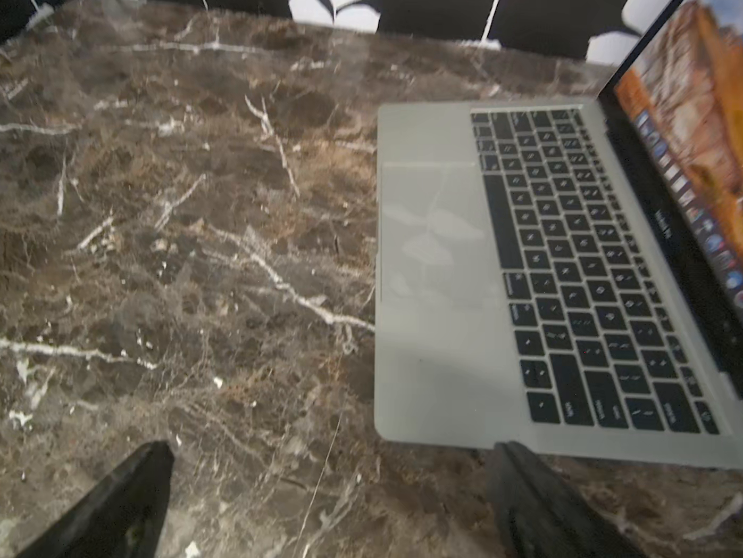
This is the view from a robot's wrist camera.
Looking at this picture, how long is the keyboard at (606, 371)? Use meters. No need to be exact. Probably 0.27 meters.
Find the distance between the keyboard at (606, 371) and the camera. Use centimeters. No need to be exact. The camera is 23 centimeters from the keyboard at (606, 371).
